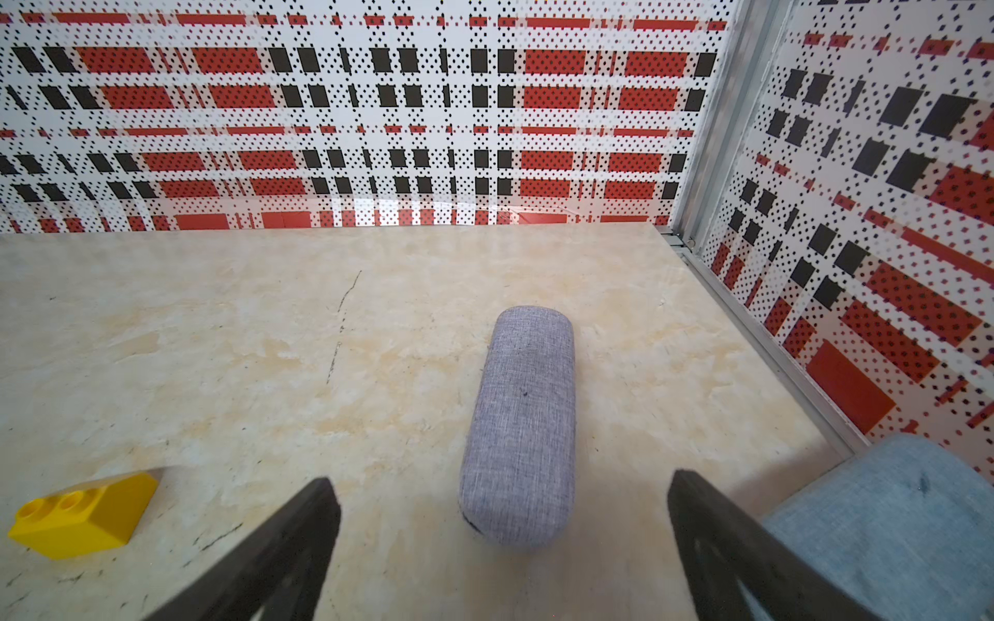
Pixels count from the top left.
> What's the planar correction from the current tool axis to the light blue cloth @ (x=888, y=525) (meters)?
Right 0.177 meters; down 0.068 meters.
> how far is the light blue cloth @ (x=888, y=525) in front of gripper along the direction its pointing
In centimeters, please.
3.9 centimeters.
